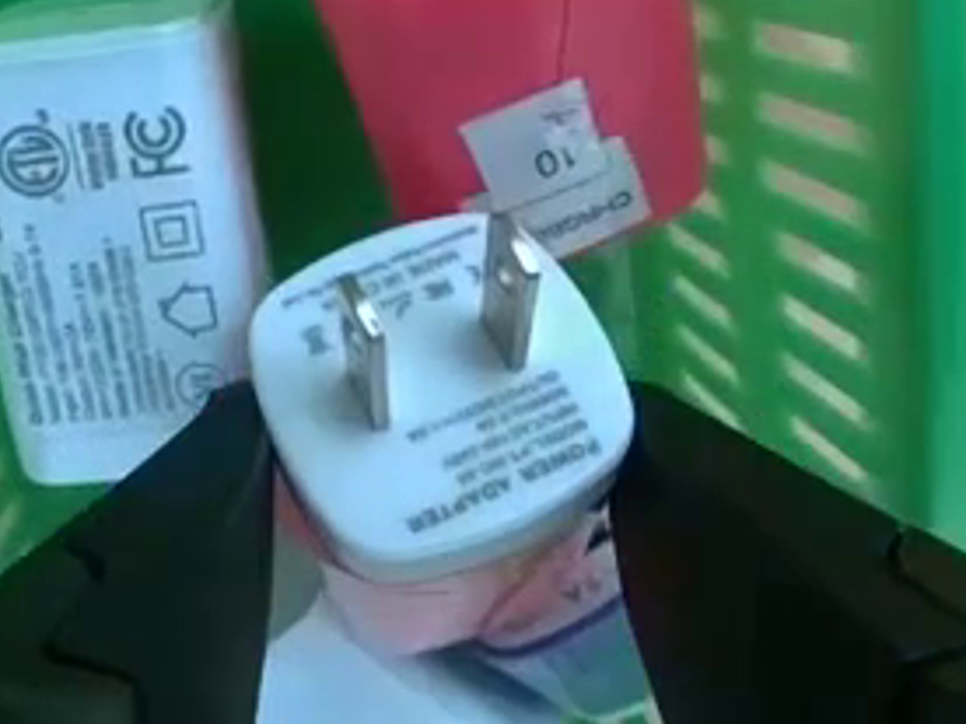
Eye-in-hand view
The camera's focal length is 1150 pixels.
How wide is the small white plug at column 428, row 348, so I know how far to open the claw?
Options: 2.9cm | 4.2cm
2.9cm
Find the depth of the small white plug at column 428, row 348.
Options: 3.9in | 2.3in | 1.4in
3.9in
